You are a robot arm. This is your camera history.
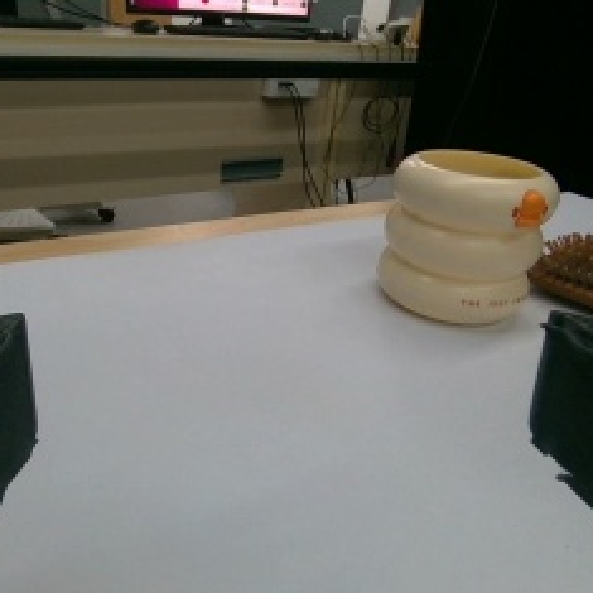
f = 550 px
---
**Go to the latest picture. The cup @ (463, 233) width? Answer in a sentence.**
The true width of the cup @ (463, 233) is 9.5 cm.

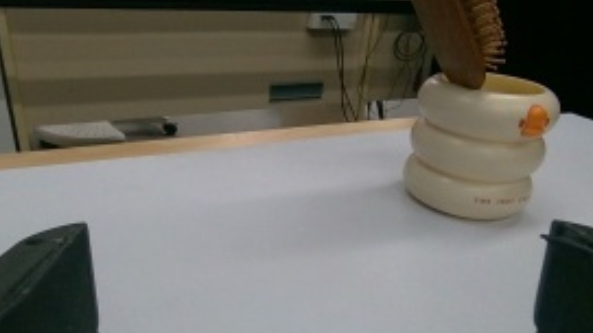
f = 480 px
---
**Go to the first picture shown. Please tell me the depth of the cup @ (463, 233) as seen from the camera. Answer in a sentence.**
In camera coordinates, the cup @ (463, 233) has a depth of 33.8 cm.

